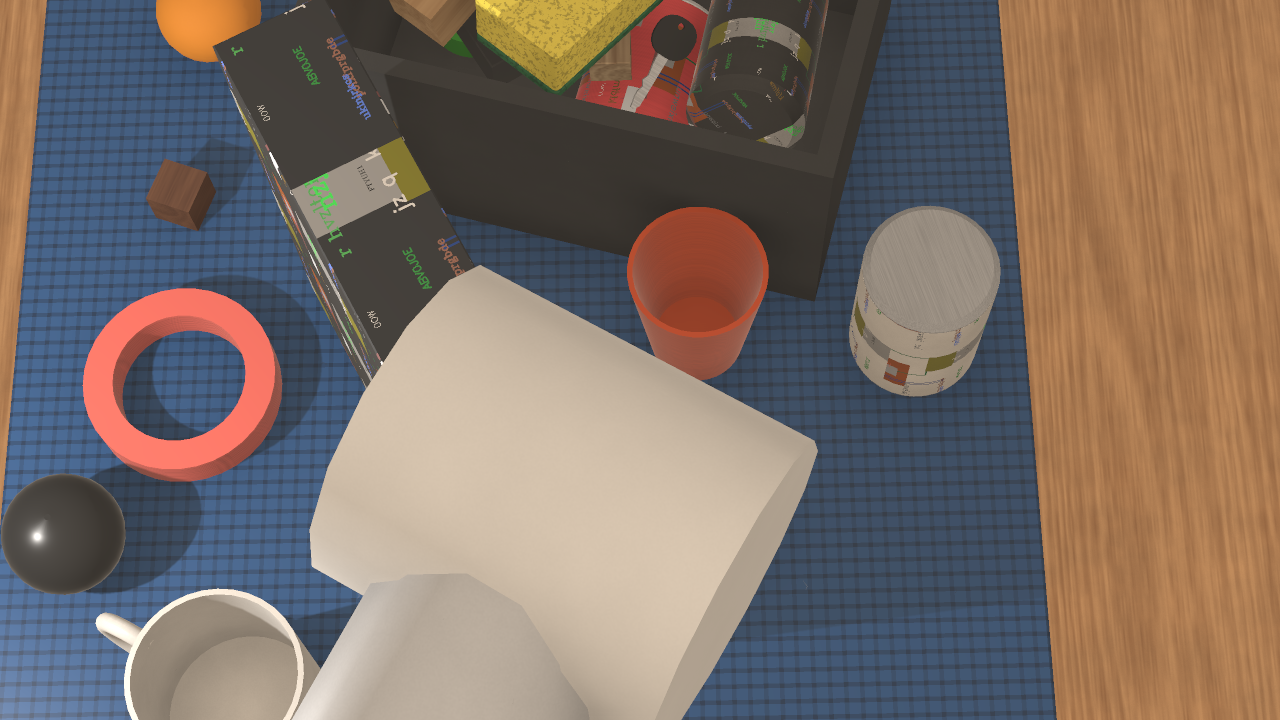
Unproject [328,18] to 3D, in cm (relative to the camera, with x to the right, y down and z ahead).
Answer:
(-14.5, -15.9, 103.2)

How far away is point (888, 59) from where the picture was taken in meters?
1.351

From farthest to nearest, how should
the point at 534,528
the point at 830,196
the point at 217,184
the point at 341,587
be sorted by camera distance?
the point at 217,184 > the point at 341,587 > the point at 830,196 > the point at 534,528

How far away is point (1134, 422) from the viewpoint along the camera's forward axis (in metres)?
2.103

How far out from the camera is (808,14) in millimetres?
1248

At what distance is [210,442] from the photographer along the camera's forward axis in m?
1.248

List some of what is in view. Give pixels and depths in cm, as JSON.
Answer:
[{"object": "cube", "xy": [181, 194], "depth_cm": 129.8}, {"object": "key", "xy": [666, 49], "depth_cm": 125.2}]

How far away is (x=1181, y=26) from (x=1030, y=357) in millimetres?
399

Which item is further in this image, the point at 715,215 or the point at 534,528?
the point at 715,215

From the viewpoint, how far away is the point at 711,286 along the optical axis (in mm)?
1281

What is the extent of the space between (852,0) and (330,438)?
0.410 m

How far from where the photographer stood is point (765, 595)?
123.6 cm

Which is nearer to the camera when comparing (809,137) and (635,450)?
(635,450)

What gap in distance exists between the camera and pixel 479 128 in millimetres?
1195

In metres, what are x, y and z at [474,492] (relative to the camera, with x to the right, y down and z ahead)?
(-0.045, 0.036, 0.599)

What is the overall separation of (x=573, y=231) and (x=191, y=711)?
0.348 metres

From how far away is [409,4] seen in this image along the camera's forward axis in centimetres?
121.9

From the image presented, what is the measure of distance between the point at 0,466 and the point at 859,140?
109.8 cm
